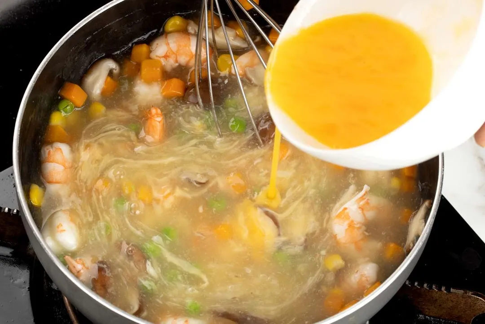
<question>Find the true width of the sliced mushroom @ [220, 37].</question>
<answer>1.4 centimeters</answer>
<question>The sliced mushroom @ [220, 37]: how long?
a) 1.7 centimeters b) 2.5 centimeters c) 3.6 centimeters d) 5.1 centimeters</question>
<answer>c)</answer>
<question>Please estimate the real-world length of the diced carrot @ [73, 93], taking its longest visible dimension.</question>
<answer>1.5 centimeters</answer>
<question>What's the depth to the shrimp @ [357, 218]?
a) 26.3 centimeters b) 39.5 centimeters</question>
<answer>b)</answer>
<question>how wide the diced carrot @ [73, 93] is?</question>
<answer>0.9 centimeters</answer>
